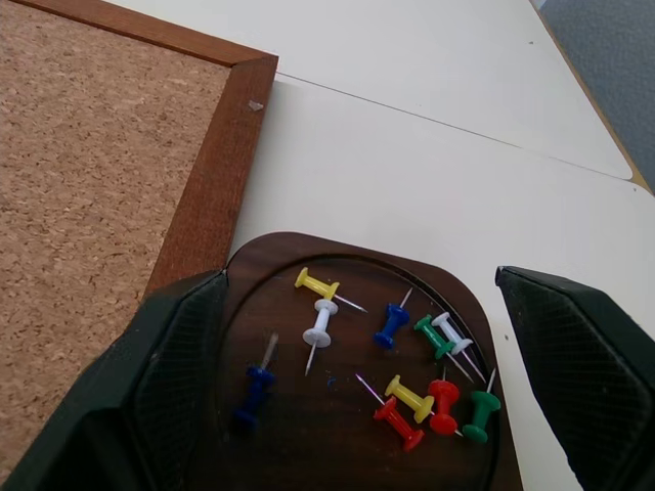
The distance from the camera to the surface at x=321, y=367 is 4.8 inches.
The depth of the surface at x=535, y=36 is 15.1 inches.
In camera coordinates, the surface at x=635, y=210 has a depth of 9.9 inches.
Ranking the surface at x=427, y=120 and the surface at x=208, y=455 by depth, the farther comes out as the surface at x=427, y=120.
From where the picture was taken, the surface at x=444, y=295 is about 5.9 inches away.
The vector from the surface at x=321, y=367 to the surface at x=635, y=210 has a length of 9.6 inches.
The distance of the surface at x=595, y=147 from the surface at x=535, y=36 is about 6.4 inches.
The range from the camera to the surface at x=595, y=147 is 11.3 inches.
